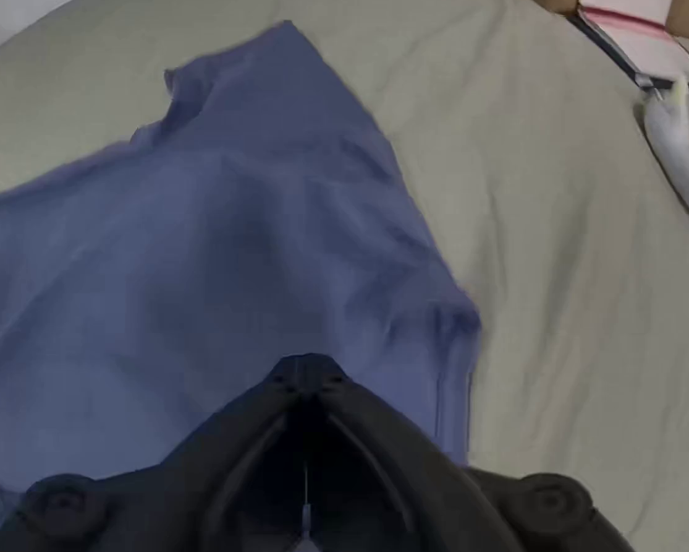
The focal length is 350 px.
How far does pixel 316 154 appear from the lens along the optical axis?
0.242 m

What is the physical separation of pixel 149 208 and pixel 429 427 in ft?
0.788

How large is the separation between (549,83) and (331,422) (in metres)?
0.359

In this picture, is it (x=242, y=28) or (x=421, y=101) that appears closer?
(x=421, y=101)

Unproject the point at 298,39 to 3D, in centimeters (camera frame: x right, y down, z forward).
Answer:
(-4.4, -25.0, 31.2)

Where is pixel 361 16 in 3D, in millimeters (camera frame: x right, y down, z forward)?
(28, -294, 328)

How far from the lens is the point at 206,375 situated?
18.8cm

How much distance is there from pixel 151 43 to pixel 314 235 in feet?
1.289

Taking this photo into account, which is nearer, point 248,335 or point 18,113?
point 248,335

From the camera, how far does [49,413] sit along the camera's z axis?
0.590ft

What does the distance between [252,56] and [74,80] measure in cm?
29.8

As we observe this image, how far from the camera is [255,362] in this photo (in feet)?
0.618

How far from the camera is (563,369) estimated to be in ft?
0.617

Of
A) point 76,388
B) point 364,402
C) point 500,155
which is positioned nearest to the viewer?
point 364,402

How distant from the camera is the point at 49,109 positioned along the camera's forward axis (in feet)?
1.056

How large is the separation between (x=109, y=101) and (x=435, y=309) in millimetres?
403

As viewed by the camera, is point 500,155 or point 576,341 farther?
point 500,155

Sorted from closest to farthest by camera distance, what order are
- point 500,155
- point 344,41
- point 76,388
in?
point 76,388 < point 500,155 < point 344,41

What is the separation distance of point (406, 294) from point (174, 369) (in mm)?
144

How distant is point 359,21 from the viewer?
1.066ft

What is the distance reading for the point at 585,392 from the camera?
18.2 cm

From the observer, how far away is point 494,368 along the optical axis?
0.193 meters

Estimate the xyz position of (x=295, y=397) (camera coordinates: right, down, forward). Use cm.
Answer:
(-1.2, 3.1, 8.7)
